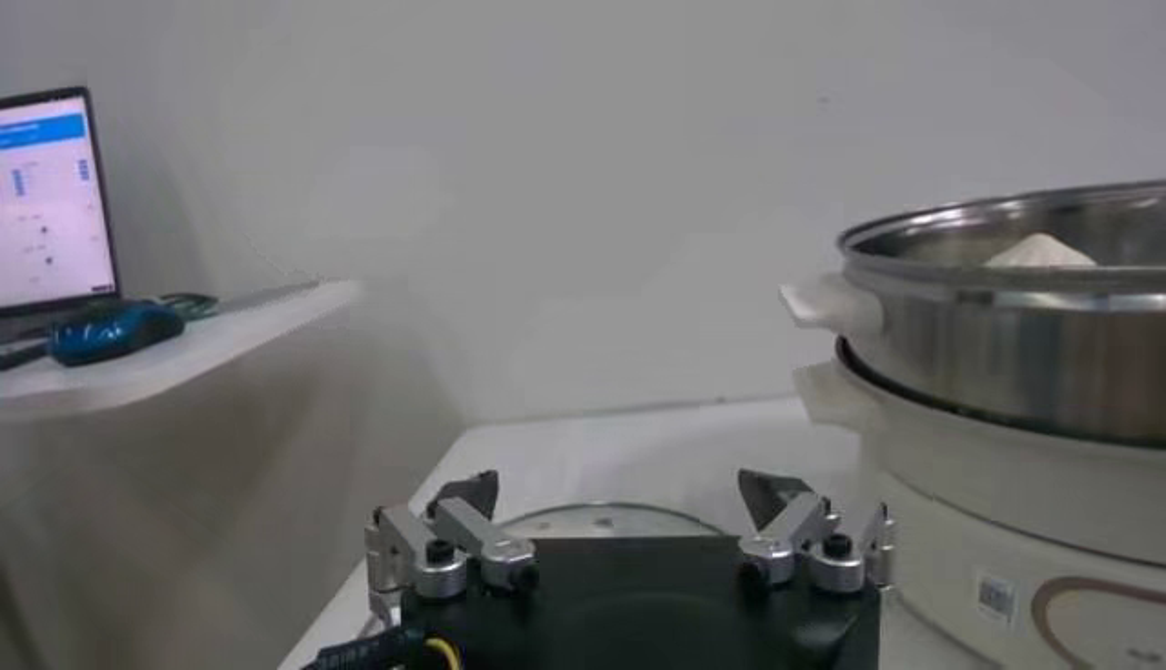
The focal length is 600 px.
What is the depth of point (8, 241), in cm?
68.4
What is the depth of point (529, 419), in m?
0.75
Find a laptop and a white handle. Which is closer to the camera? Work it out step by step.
Laptop: at (59, 266), depth ≈ 67.9 cm
White handle: at (831, 306), depth ≈ 33.3 cm
Comparison: 33.3 < 67.9
Closer to the camera: white handle
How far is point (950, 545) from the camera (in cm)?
31.0
